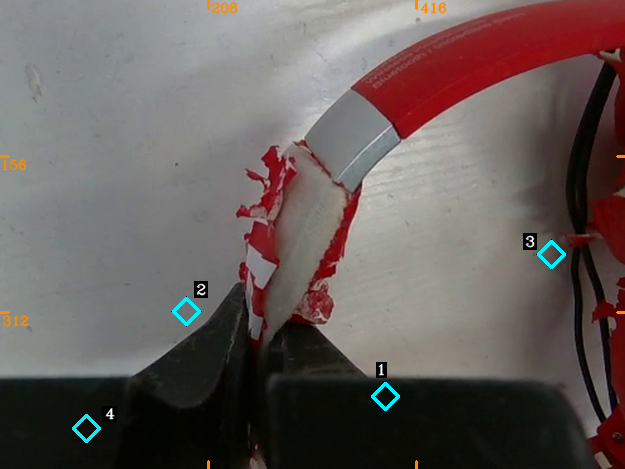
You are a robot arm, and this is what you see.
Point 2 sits 151 millimeters from the camera.
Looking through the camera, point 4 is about 32 millimeters away.
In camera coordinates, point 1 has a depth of 34 millimeters.
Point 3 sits 172 millimeters from the camera.
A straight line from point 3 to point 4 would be 170 millimeters long.
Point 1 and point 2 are 126 millimeters apart.
